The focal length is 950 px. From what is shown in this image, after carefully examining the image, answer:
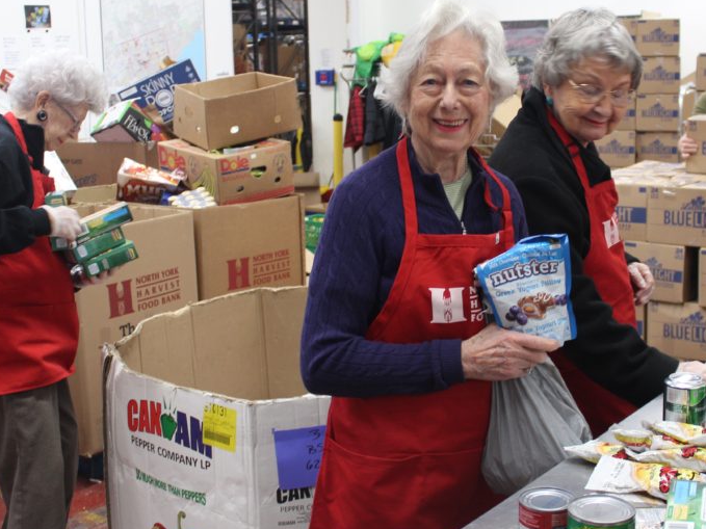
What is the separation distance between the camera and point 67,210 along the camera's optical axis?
98.1 inches

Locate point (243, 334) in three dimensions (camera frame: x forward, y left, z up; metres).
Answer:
(2.91, 0.33, -0.21)

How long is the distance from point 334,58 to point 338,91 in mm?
317

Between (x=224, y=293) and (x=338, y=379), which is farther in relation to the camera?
(x=224, y=293)

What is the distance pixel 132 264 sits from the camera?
11.7 feet

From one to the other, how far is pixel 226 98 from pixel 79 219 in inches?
60.2

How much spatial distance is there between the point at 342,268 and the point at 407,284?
116 mm

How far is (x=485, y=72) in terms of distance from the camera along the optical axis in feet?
5.58

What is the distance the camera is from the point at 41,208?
8.11ft

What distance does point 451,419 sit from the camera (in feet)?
5.61

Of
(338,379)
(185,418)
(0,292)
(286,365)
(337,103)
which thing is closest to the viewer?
(338,379)

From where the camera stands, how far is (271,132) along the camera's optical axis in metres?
4.13

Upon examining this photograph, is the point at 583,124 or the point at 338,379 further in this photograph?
the point at 583,124

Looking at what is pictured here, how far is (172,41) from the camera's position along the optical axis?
642 cm

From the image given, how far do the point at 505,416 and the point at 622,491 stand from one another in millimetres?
327

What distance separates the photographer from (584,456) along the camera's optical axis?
62.3 inches

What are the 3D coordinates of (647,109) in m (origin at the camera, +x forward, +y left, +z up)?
(6.44, -2.02, 1.06)

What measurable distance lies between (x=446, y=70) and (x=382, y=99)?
7.2 inches

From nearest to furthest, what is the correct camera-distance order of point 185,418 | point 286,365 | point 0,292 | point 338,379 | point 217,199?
point 338,379
point 185,418
point 0,292
point 286,365
point 217,199

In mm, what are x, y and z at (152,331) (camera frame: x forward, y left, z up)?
(2549, 532, -177)

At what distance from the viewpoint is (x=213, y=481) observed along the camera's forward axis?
1990 millimetres

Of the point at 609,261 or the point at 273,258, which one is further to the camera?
the point at 273,258

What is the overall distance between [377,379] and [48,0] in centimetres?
477
